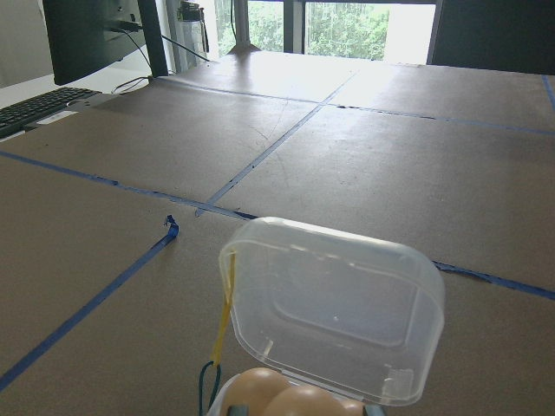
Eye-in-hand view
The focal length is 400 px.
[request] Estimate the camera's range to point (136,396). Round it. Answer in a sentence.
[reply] From where the picture was taken, point (136,396) is about 26 cm away.
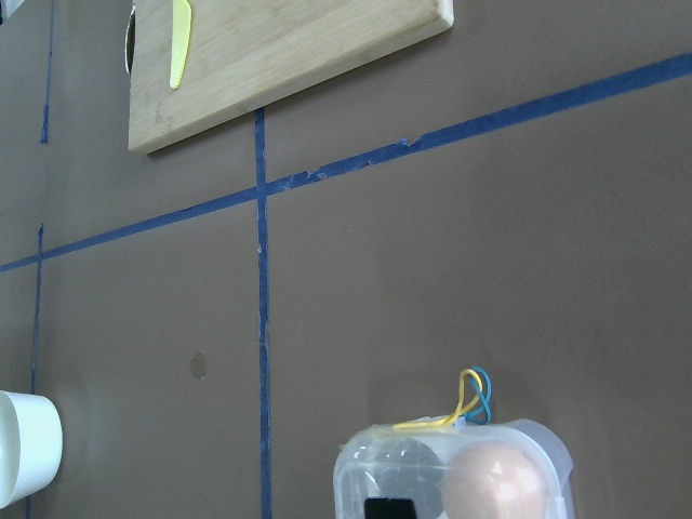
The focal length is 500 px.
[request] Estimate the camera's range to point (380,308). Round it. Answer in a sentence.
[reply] From where the picture was taken, point (380,308) is about 31 cm away.
